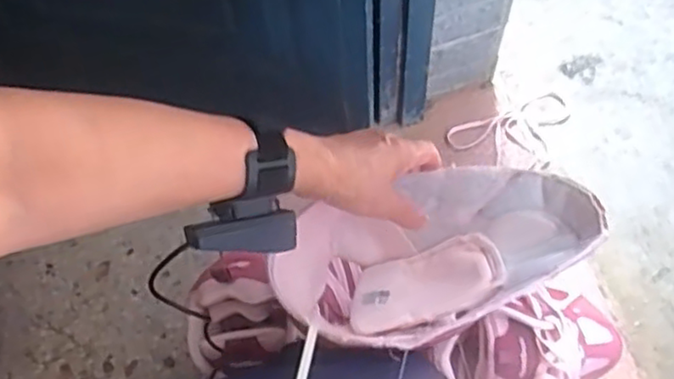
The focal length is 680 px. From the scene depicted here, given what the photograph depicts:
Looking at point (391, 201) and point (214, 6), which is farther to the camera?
point (214, 6)

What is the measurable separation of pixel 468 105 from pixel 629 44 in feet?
1.281

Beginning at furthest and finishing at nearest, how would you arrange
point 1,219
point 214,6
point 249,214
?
point 214,6 > point 249,214 > point 1,219

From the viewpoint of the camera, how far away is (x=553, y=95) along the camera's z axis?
3.828 ft

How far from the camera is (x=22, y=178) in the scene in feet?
1.045

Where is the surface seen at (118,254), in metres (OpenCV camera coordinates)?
(-0.318, 0.095, 0.988)

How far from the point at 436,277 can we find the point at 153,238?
56.5 centimetres

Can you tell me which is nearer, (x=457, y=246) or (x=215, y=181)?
(x=215, y=181)

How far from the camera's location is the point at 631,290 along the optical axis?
3.252 ft

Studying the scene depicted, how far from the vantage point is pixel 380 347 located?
47.9cm

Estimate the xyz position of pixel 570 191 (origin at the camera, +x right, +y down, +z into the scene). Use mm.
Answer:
(174, 2, 506)

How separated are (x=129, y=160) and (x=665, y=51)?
1185mm

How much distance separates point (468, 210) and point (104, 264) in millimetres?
631

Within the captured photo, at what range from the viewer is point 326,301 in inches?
25.85

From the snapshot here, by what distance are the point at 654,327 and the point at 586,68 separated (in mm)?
488

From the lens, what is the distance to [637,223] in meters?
1.049

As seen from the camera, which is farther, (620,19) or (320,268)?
(620,19)

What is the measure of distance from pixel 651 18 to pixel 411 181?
0.987 m

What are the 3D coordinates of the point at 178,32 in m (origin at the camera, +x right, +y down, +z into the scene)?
(-0.210, -0.207, 0.898)

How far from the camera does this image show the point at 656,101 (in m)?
1.202

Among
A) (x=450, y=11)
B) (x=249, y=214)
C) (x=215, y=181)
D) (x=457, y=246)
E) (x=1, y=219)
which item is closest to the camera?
(x=1, y=219)

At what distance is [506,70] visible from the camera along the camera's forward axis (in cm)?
117.7

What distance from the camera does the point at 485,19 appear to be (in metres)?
0.988
